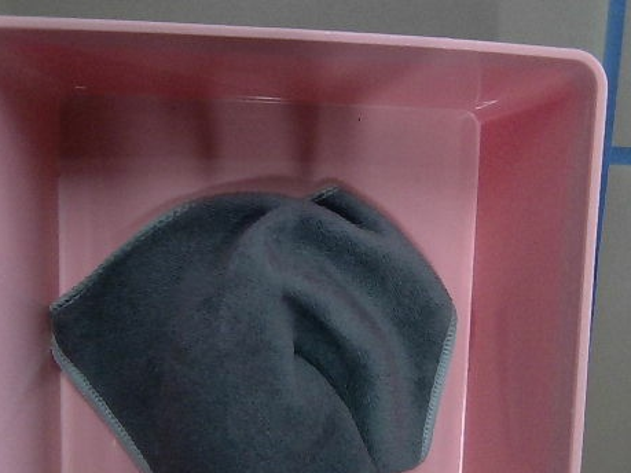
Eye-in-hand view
Input: Could you estimate how far the spot at pixel (509, 429) is from the camera?
Options: 323 mm | 616 mm
Output: 323 mm
Input: What's the range from the camera to the spot at pixel (257, 175)?
Options: 189 mm | 105 mm | 342 mm
Output: 342 mm
Input: Estimate depth: the spot at pixel (260, 178).
Options: 342 mm | 160 mm
Output: 342 mm
Input: How far away from the viewer does the spot at pixel (171, 464) sit?
Options: 169 mm | 333 mm
Output: 333 mm
Input: Depth reading at the spot at pixel (95, 73)?
Options: 848 mm | 590 mm | 410 mm | 286 mm
Output: 286 mm
Input: Distance of the spot at pixel (92, 102) from camera < 590 mm?
Options: No | Yes
Output: Yes
Input: please estimate depth for the spot at pixel (626, 90)
Options: 368 mm | 568 mm
Output: 368 mm
Input: How far does the spot at pixel (95, 73) sit from the spot at pixel (509, 429)?
Options: 264 mm | 440 mm
Output: 264 mm
